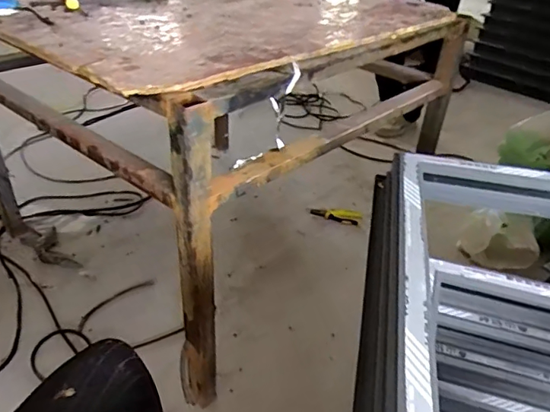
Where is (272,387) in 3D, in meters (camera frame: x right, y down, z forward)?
(-0.006, 0.437, 1.155)

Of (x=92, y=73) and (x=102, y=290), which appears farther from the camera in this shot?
(x=102, y=290)

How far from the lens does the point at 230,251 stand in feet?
5.002

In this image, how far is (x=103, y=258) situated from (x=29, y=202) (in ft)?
1.302

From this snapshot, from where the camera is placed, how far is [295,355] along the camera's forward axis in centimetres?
122.7

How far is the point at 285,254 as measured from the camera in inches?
68.28

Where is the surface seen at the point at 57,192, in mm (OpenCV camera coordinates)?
(-785, -47, 1769)

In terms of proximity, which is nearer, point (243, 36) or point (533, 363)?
point (533, 363)

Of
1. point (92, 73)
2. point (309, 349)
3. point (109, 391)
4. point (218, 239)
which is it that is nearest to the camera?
point (109, 391)

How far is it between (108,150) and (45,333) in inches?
22.51

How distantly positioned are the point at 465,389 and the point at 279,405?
1.501ft

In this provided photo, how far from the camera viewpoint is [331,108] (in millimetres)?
2662

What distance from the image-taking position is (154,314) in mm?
1335

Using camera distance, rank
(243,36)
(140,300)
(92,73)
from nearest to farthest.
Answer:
(92,73) → (243,36) → (140,300)

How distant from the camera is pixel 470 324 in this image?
76.4 centimetres

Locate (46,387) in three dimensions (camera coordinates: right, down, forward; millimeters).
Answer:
(-266, 212, 556)

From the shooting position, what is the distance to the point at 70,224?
1610 millimetres

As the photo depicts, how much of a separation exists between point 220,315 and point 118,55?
31.36 inches

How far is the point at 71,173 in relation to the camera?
1852mm

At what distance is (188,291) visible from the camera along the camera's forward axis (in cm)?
94.2

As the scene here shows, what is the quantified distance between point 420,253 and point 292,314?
75.5 centimetres

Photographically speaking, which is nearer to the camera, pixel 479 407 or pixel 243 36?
pixel 479 407

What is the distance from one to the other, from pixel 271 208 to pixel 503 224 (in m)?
0.873
